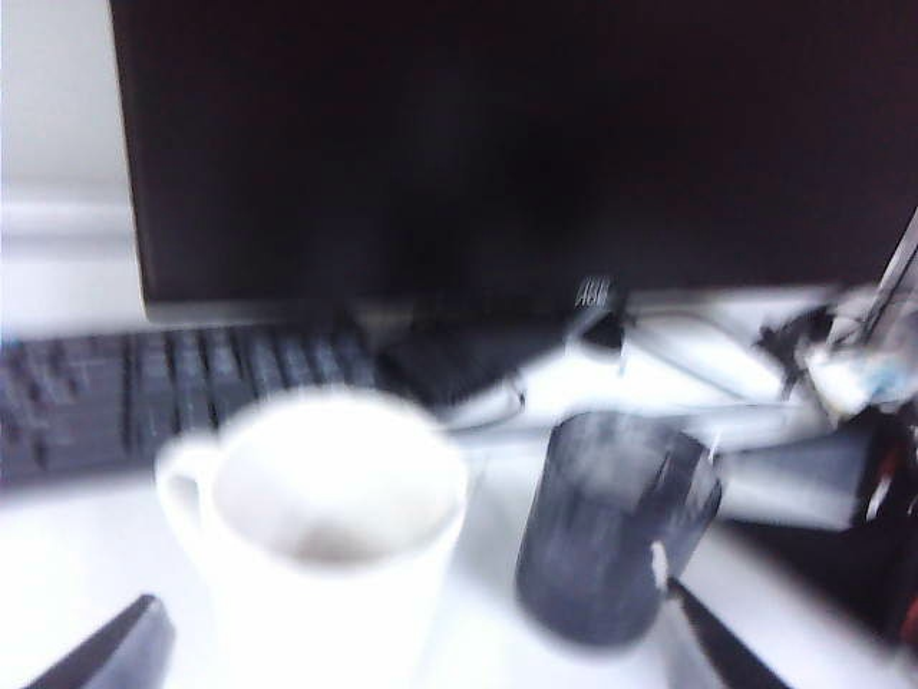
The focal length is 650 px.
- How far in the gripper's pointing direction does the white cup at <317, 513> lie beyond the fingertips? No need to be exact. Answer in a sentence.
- The approach-axis offset between the TCP and the white cup at <317, 513> is 13 centimeters.
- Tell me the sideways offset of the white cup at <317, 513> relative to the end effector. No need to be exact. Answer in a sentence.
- To line the gripper up with the white cup at <317, 513>, it needs to move 5 centimeters left.
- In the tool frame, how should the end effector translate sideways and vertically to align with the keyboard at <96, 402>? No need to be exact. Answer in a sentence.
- The in-plane displacement from the gripper axis to the keyboard at <96, 402> amounts to 20 centimeters left and 13 centimeters down.
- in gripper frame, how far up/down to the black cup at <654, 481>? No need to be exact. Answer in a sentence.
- The gripper's vertical error to the black cup at <654, 481>, expressed in its own frame, is 12 centimeters down.
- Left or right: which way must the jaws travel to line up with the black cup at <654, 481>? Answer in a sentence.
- The black cup at <654, 481> is positioned to the gripper's right.
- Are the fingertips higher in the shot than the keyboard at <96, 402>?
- No.
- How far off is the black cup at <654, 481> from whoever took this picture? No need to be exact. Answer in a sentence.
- The z-distance from the camera to the black cup at <654, 481> is 30 centimeters.
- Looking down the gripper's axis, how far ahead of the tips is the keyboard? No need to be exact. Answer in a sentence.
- To be level with the keyboard, the gripper must still advance 24 centimeters.
